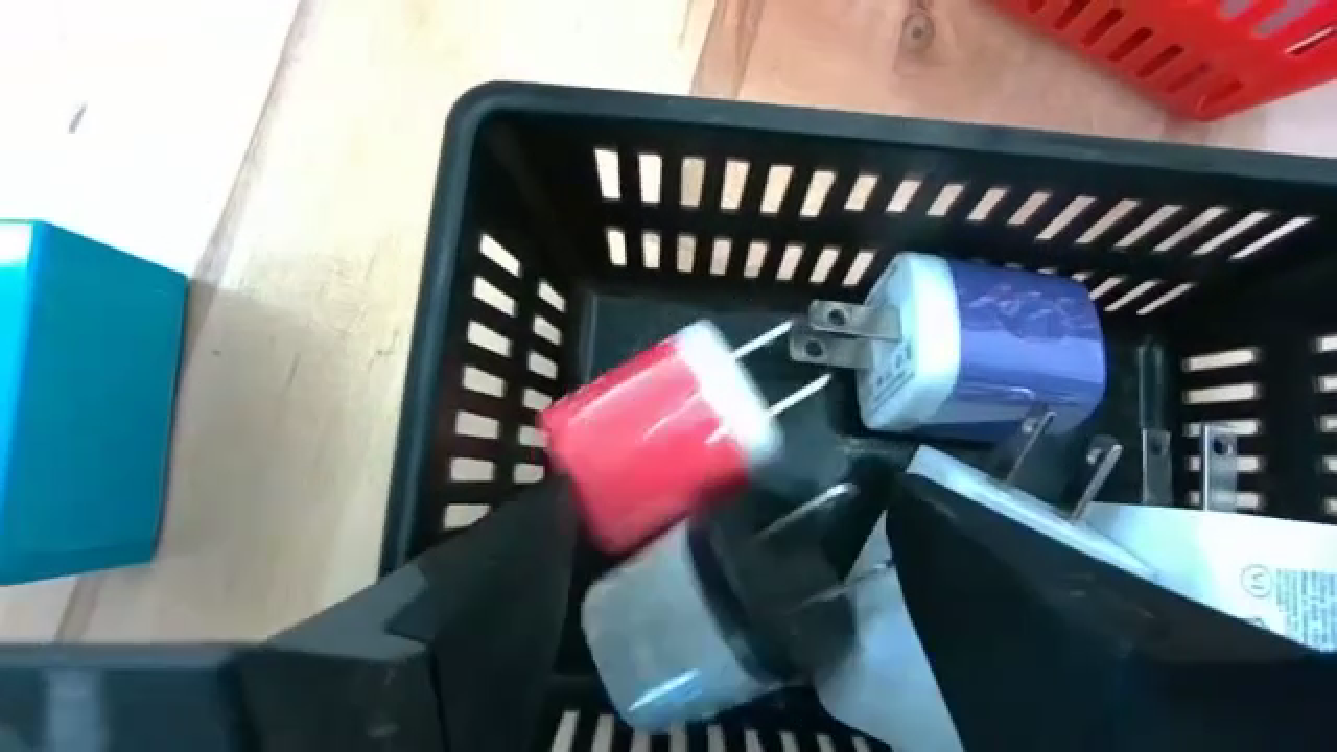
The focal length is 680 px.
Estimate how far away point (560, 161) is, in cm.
10.9
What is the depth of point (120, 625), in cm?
13.8
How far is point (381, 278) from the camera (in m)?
0.150
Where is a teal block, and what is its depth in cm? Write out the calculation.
Position in the image: (76, 408)
Edges: (94, 241), (94, 571)
Apparent size = 571 - 241 = 330 px
Actual size ~ 6.2 cm
Distance = focal length * actual size / apparent size = 680 * 6.2 / 330 = 12.8 cm
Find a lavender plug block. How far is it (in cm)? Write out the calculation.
Position in the image: (982, 349)
Edges: (936, 437), (960, 261)
Apparent size = sqrt((960 - 936)**2 + (437 - 261)**2) = 178 px
Actual size ~ 3.3 cm
Distance = focal length * actual size / apparent size = 680 * 3.3 / 178 = 12.6 cm
